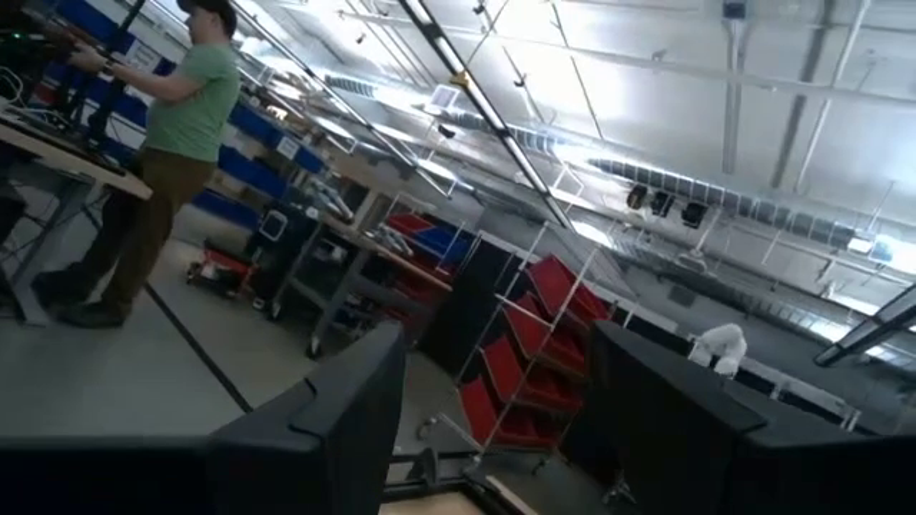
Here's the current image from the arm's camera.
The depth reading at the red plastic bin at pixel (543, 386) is 124.7 inches.
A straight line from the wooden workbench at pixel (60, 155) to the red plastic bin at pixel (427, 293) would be 109.5 inches long.
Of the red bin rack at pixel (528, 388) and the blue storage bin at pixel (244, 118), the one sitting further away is the blue storage bin.
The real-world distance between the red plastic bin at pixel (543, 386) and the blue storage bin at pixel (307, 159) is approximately 149.6 inches.
